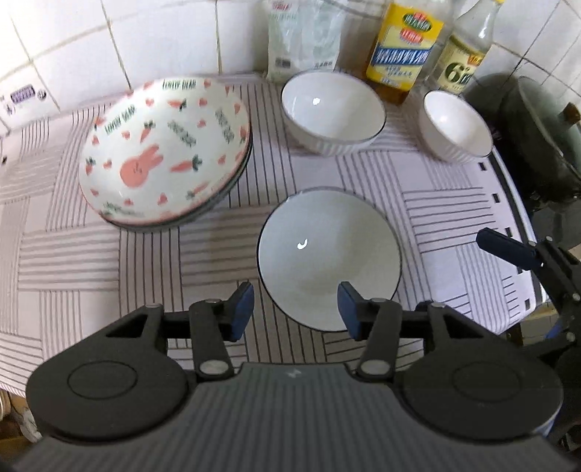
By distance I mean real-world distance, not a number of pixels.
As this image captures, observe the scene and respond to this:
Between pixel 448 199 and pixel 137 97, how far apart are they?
0.431 meters

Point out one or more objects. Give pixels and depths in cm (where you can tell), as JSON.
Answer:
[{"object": "rabbit-and-carrot plate", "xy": [161, 158], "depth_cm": 27.4}, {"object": "smaller ribbed bowl", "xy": [453, 129], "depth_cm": 34.6}, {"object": "clear plastic bag", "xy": [302, 34]}, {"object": "ribbed white bowl", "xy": [332, 113], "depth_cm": 32.5}, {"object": "striped cloth", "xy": [87, 262], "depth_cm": 25.0}, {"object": "yellow-label cooking wine bottle", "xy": [406, 52], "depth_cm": 28.2}]

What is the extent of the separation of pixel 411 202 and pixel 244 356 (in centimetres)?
25.7

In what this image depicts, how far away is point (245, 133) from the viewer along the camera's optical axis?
10.42 inches

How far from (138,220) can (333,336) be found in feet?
0.699

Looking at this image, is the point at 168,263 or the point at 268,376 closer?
the point at 268,376

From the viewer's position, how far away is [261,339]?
0.246 metres

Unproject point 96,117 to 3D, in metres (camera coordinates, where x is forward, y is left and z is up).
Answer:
(0.317, 0.302, 0.180)

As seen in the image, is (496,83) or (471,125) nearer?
(471,125)

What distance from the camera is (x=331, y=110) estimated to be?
0.323m

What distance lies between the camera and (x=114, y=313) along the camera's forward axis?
0.237 metres

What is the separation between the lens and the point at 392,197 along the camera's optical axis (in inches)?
12.26

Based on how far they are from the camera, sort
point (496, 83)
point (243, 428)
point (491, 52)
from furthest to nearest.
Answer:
point (496, 83) > point (491, 52) > point (243, 428)

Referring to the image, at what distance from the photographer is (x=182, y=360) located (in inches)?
9.08

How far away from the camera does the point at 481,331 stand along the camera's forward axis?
68 millimetres

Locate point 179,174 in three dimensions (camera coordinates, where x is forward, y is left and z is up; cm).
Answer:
(26.9, 11.7, 6.4)

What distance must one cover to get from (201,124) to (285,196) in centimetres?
13.3

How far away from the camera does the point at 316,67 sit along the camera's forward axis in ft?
1.054
